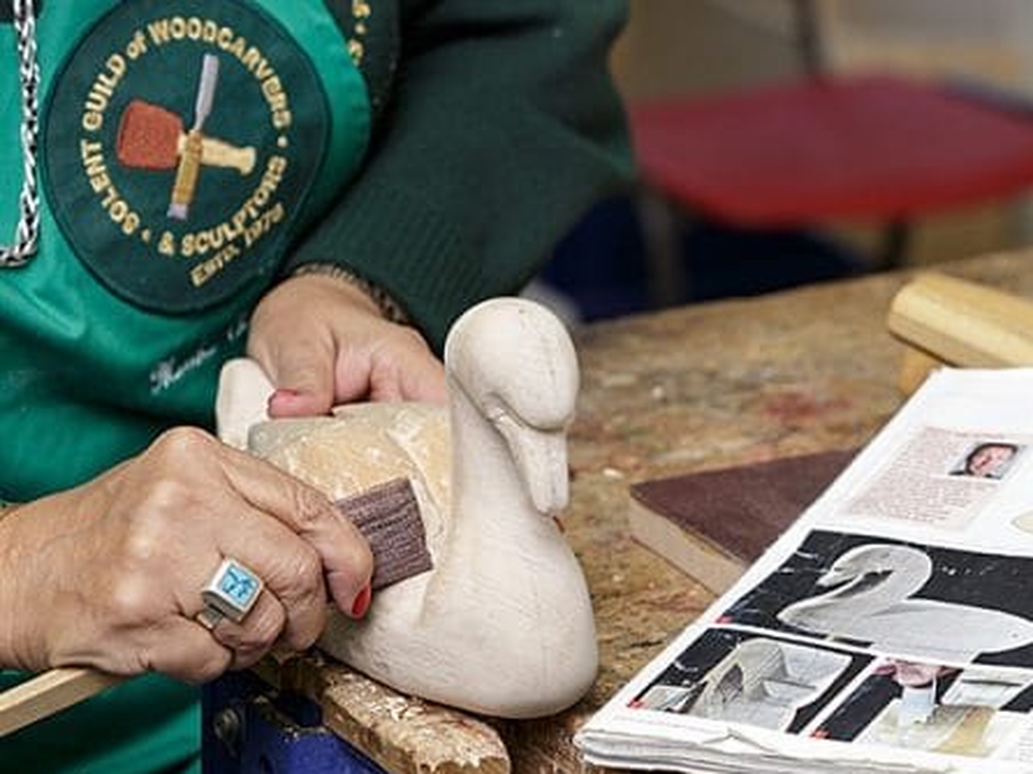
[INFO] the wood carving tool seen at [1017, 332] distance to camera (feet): 5.4
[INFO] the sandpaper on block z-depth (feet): 4.6
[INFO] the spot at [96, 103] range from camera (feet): 5.1
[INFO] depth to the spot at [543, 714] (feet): 4.6
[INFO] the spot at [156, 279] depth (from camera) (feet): 5.2
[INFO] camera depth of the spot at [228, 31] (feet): 5.2
